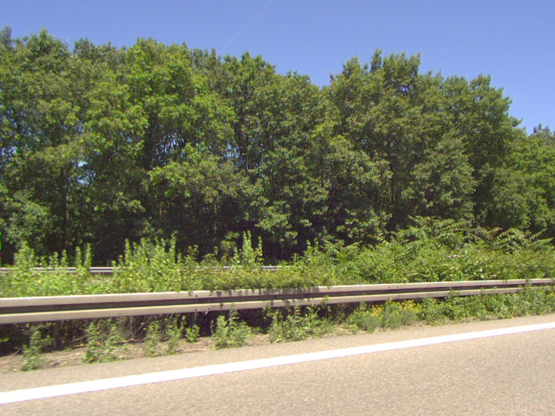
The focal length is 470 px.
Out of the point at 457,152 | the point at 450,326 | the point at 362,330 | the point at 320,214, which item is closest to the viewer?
the point at 362,330

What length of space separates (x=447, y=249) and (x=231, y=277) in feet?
22.1

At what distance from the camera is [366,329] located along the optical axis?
7595mm

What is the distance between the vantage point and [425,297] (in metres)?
9.51

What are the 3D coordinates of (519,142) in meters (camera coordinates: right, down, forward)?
(27.40, -7.07, 55.30)

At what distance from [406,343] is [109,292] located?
4206 mm

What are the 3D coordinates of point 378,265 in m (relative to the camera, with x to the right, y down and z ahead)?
(1.95, 1.08, 9.17)

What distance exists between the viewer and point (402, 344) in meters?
6.67

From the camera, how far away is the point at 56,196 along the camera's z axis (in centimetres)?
3351

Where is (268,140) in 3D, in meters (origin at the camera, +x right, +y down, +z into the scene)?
(-0.87, -5.49, 39.60)

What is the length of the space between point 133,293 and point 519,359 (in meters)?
5.12

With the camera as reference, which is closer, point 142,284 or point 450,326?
point 142,284

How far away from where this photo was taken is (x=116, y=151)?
33688 millimetres

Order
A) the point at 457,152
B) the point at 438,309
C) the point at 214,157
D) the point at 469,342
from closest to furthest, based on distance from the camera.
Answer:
the point at 469,342, the point at 438,309, the point at 214,157, the point at 457,152

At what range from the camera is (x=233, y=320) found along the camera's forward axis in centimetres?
728

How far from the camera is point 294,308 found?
324 inches

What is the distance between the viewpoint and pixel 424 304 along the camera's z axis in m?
9.25

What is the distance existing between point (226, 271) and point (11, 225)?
27.1 feet

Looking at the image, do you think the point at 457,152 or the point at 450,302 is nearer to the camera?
the point at 450,302

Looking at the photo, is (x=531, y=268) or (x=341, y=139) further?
(x=341, y=139)

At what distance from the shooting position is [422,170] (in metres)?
44.8

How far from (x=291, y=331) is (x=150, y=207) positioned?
37638mm

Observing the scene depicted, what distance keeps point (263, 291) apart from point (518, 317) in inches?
214
